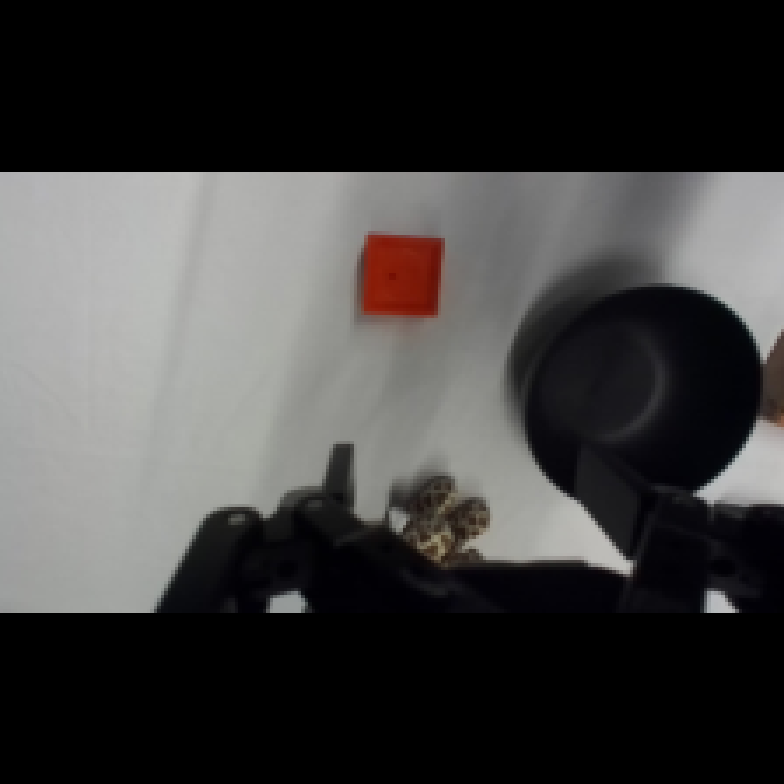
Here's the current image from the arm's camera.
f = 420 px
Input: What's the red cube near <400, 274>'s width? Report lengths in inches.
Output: about 2.2 inches
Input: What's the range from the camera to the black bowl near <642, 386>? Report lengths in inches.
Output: about 14.6 inches
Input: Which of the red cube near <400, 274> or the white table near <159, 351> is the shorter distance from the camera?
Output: the red cube
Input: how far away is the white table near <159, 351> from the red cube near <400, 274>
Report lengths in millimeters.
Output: about 223 millimeters
